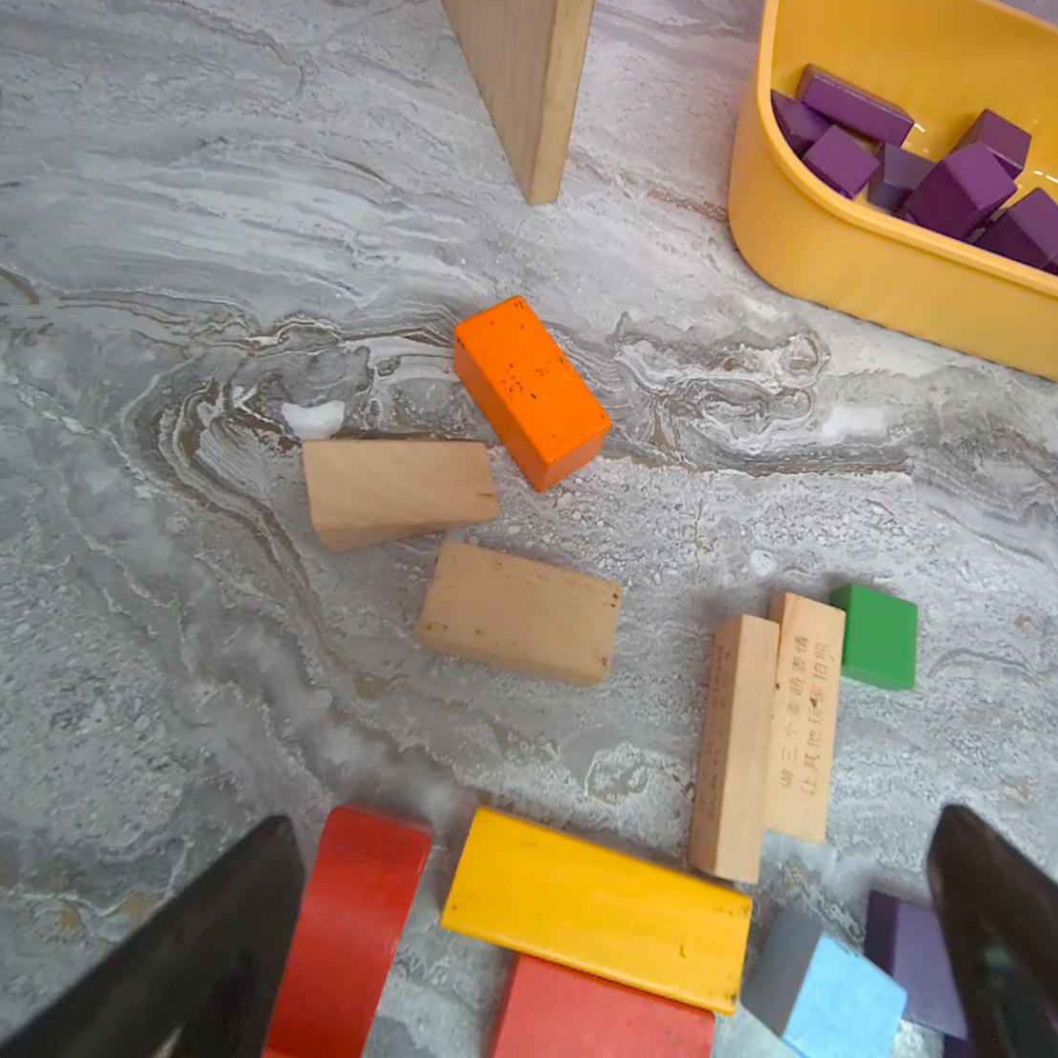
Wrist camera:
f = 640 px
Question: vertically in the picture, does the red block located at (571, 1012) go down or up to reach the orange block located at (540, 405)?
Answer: Up.

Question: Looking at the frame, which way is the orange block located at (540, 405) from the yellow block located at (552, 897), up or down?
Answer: Up.

